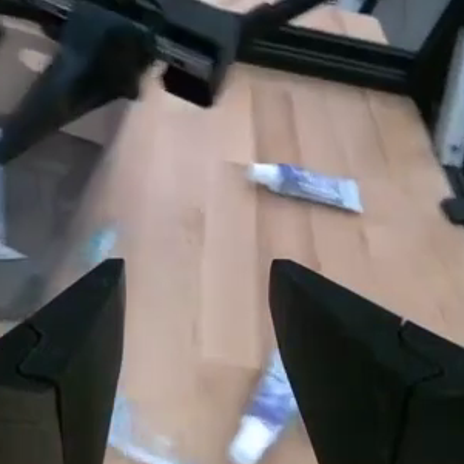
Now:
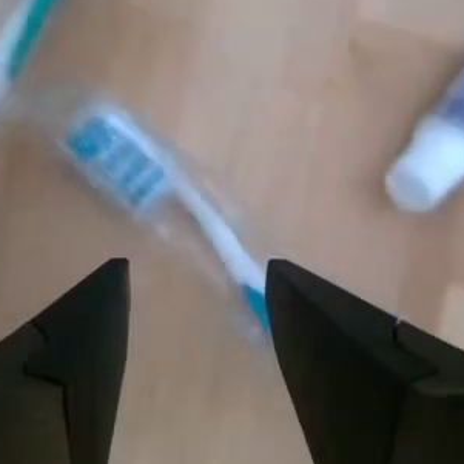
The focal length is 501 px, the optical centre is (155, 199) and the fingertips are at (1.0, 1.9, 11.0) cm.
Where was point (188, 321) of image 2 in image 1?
out of view
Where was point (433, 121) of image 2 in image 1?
[245, 417]
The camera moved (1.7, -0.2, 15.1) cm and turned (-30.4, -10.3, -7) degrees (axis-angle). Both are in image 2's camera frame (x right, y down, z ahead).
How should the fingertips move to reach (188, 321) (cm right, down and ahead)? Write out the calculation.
Match in image 1: out of view, so can't triangulate
Estimated depth ≈ 14.4 cm
Right of the camera = (x - centre x) * depth / focal length = (188 - 155) * 14.4 / 501 = 0.9 cm
Down from the camera = (y - centre y) * depth / focal length = (321 - 199) * 14.4 / 501 = 3.5 cm
Offset = (right, down, depth) - fingertips = (0.9, 3.5, 14.4) - (1.0, 1.9, 11.0) = (-0.1, 1.6, 3.4) cm
Would closing now pinch that exact spot? no
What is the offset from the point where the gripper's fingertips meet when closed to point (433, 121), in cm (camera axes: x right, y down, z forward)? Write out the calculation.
Match in image 1: (245, 417)
Lens distortion: small
Corrected for the turn = (245, 417) rotated by (30.4, 10.3, 7) degrees = (321, 156)
Disparity in x = 321 - 433 = -112 px
Pixels from centre = 321 - 155 = 166 px
Depth = (focal length * move right - pixels from centre * move ahead) / disparity = (501 * 1.7 - 166 * 15.1) / (-112) = (851.7 - 2506.6) / (-112) = -1654.9 / (-112) = 14.8 cm
Right of the camera = (x - centre x) * depth / focal length = (433 - 155) * 14.8 / 501 = 8.2 cm
Down from the camera = (y - centre y) * depth / focal length = (121 - 199) * 14.8 / 501 = -2.3 cm
Offset = (right, down, depth) - fingertips = (8.2, -2.3, 14.8) - (1.0, 1.9, 11.0) = (7.2, -4.2, 3.8) cm
Would closing now pinch that exact spot? no
